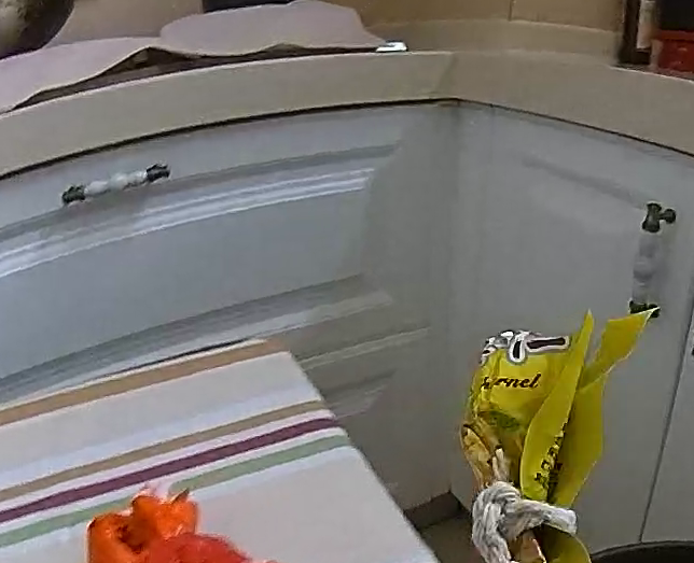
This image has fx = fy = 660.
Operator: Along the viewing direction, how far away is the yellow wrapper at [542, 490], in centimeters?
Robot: 10.8
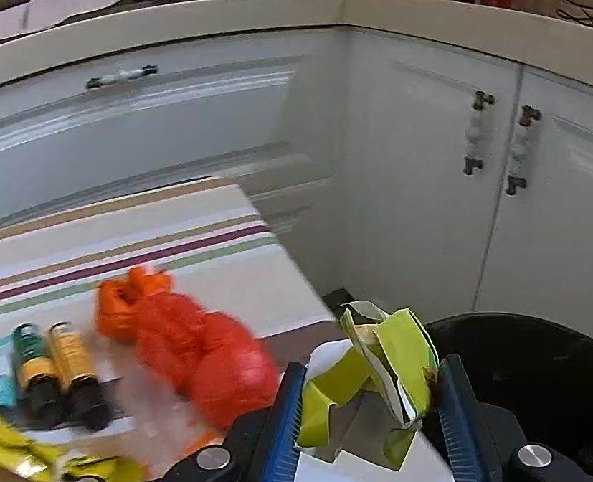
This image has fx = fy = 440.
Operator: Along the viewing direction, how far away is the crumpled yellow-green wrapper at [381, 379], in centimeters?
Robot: 10.2
